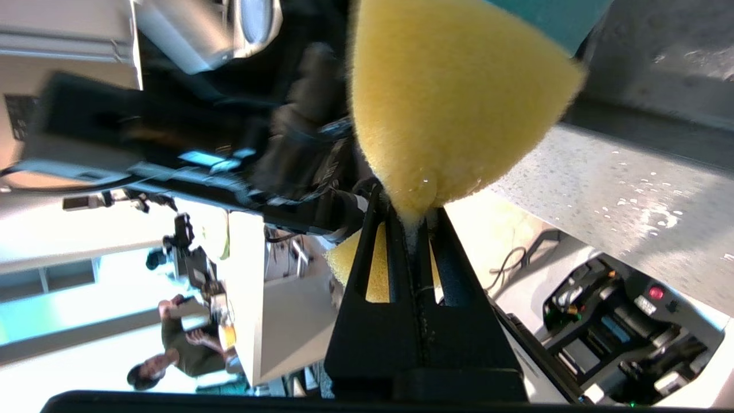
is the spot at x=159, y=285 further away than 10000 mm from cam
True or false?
false
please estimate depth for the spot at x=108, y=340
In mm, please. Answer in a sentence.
Seen from the camera, the spot at x=108, y=340 lies at a depth of 3813 mm.
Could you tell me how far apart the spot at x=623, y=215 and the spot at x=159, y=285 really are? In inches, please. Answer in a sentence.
The distance of the spot at x=623, y=215 from the spot at x=159, y=285 is about 208.6 in.
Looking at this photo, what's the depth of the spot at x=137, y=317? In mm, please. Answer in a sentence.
From the viewpoint of this photo, the spot at x=137, y=317 is 4128 mm away.
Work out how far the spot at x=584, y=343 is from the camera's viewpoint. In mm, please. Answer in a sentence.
Measured from the camera, the spot at x=584, y=343 is 893 mm away.
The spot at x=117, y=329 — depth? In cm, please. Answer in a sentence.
In camera coordinates, the spot at x=117, y=329 has a depth of 395.5 cm.
